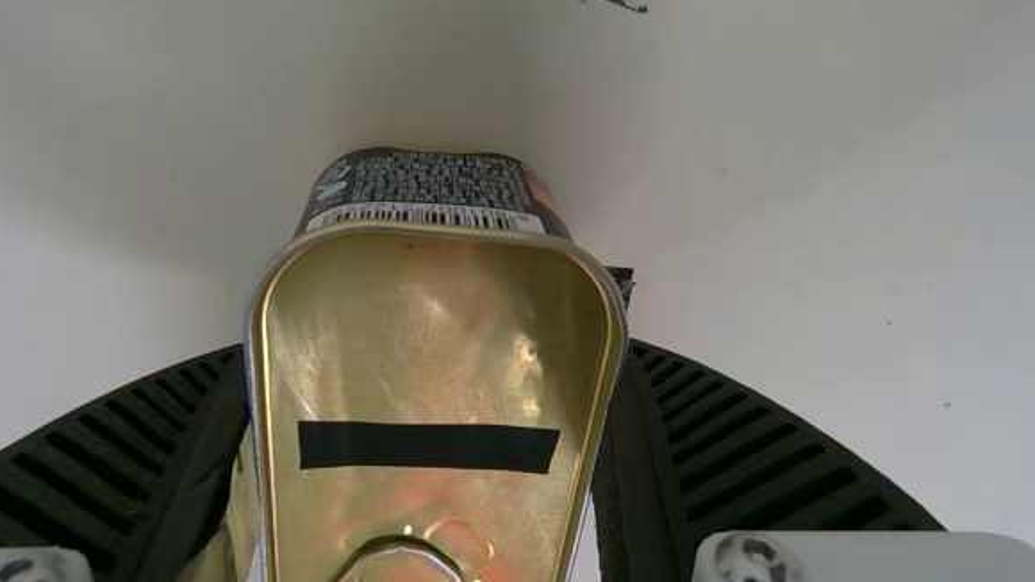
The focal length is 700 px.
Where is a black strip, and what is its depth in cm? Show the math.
Position in the image: (331, 443)
Endpoints: (300, 444), (553, 450)
Size in pixels = √((553 − 300)² + (450 − 444)²) = 253 px
True size ≈ 4.0 cm
Depth = focal length × true size ÷ size in pixels = 700 × 4.0 ÷ 253 = 11.1 cm
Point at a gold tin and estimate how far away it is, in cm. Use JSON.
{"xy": [434, 365], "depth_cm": 10.4}
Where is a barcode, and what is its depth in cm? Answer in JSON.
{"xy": [422, 213], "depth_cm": 10.0}
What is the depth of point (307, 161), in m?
0.140
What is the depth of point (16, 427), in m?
0.161
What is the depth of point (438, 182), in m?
0.116
